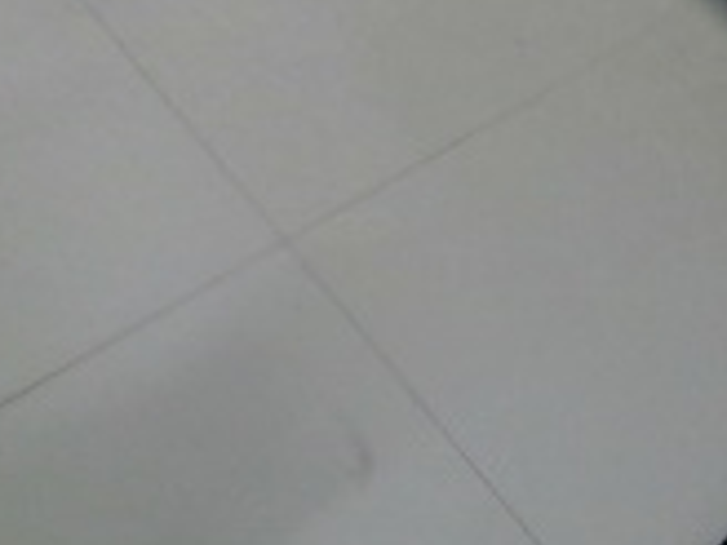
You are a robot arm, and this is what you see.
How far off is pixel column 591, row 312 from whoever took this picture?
About 23.3 cm.
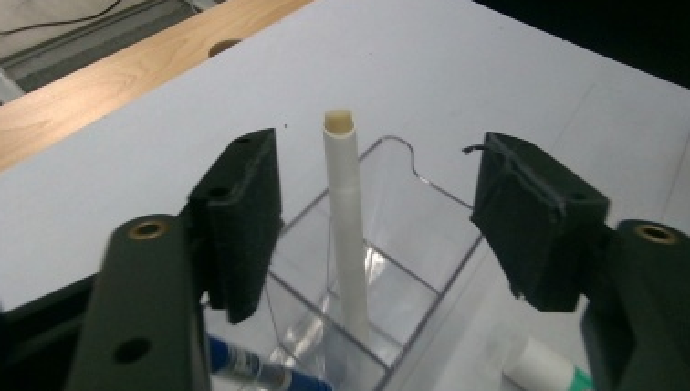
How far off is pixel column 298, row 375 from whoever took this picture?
About 16.9 cm.
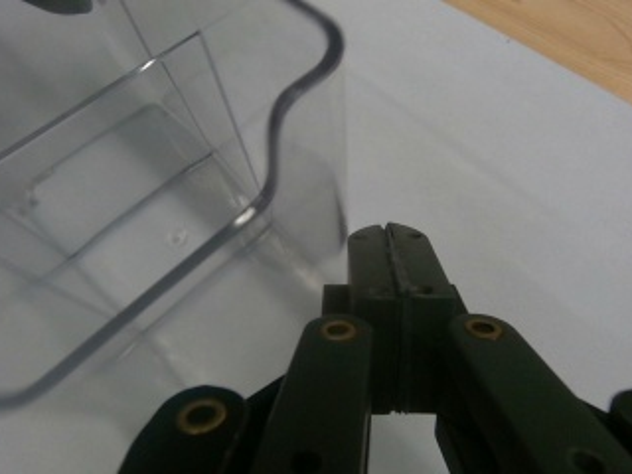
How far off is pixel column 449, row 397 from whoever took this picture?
About 7.1 cm.
